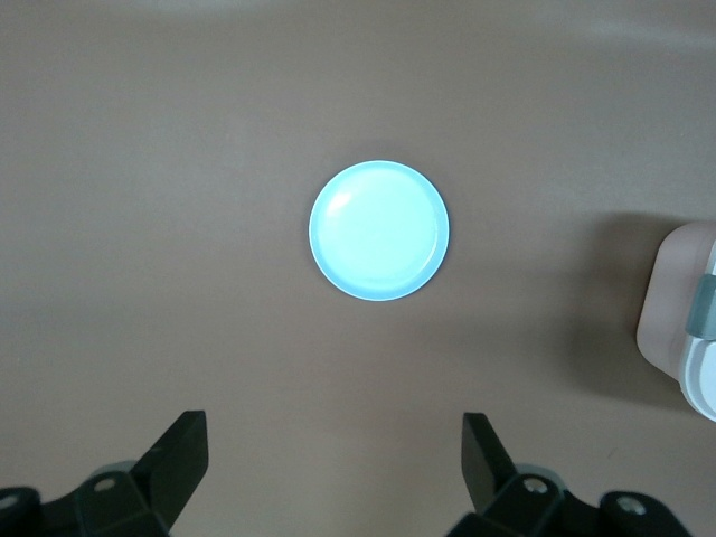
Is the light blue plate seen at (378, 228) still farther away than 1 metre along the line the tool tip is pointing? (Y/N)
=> N
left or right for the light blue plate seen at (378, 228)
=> right
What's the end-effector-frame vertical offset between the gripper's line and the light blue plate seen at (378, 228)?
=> 0.085 metres up
